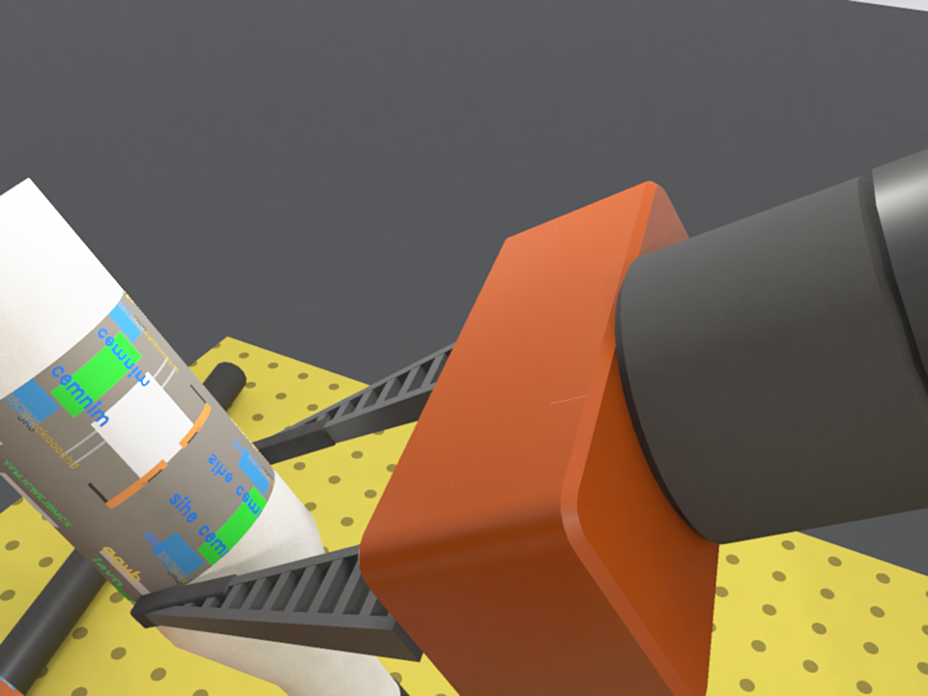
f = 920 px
Need to know the nearer one: the spot at (268, 150) or the spot at (645, 323).
Answer: The spot at (645, 323)
please estimate depth for the spot at (600, 391)
In m, please.
Answer: About 0.180 metres
How far would I have to move to get from the spot at (344, 575) to the spot at (777, 376) in a straight line (m)?
Answer: About 0.116 metres
between the spot at (744, 231) and the spot at (15, 633) which is further from camera
Answer: The spot at (15, 633)
Which is closest to the camera between the spot at (344, 575) and the spot at (777, 376)?
Answer: The spot at (777, 376)
